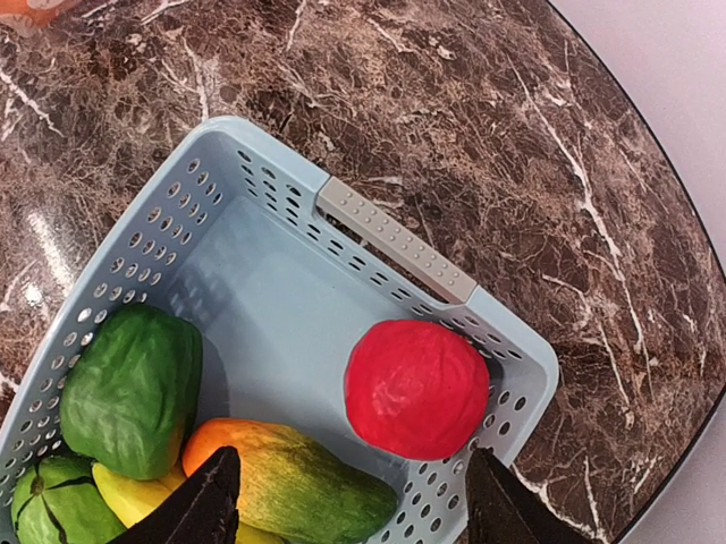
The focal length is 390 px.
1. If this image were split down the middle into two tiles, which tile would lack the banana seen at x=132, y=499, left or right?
right
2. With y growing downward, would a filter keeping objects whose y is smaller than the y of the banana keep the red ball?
yes
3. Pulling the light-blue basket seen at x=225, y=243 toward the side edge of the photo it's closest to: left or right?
left
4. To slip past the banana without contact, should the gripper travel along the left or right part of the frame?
right
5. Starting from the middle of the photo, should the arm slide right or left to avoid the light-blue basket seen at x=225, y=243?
right
